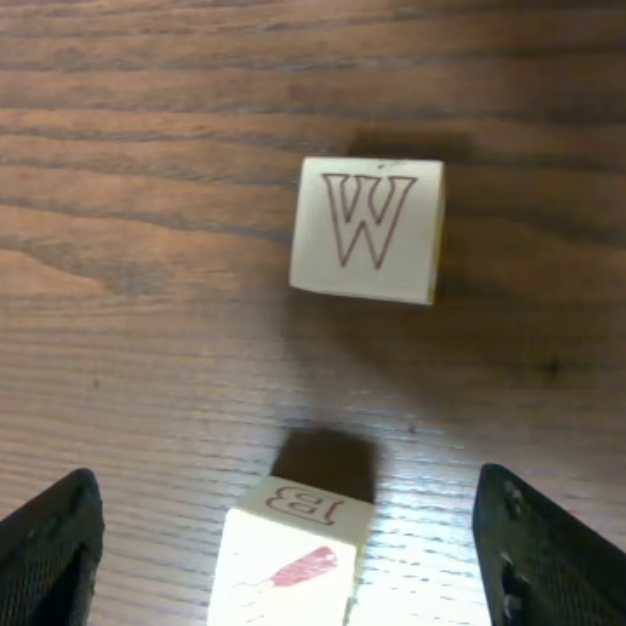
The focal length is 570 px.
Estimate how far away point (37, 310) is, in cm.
18.4
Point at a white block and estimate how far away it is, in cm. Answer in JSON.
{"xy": [371, 199], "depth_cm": 12.1}
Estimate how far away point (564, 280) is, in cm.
13.7
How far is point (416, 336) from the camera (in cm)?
14.8
